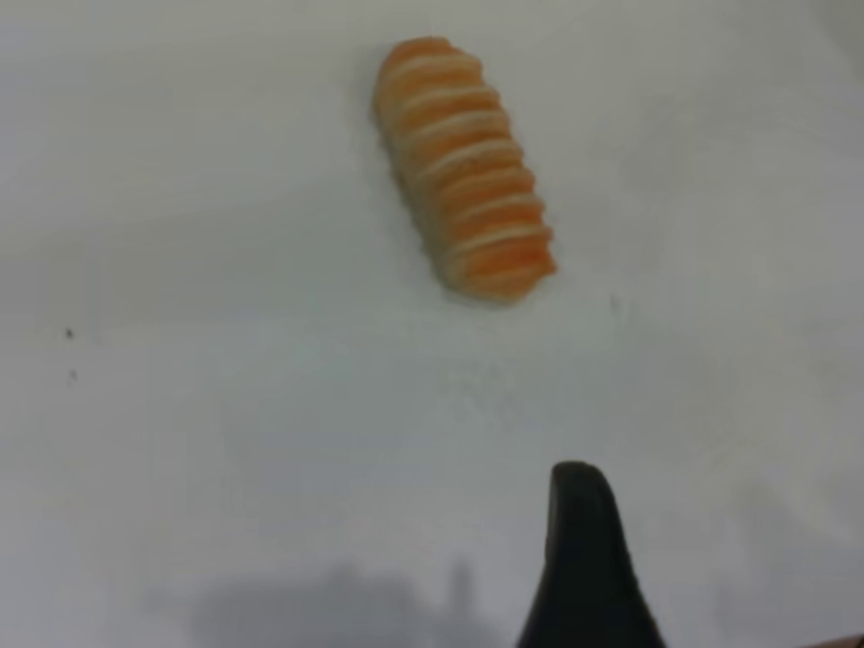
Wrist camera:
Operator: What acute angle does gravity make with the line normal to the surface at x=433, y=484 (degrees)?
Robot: 0°
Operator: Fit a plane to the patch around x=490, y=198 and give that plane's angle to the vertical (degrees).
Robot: 88°
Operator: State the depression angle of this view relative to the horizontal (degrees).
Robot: 71°
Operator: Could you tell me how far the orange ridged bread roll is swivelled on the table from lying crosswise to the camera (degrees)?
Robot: 70°
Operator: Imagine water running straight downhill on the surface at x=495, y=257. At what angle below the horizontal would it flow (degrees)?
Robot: 19°
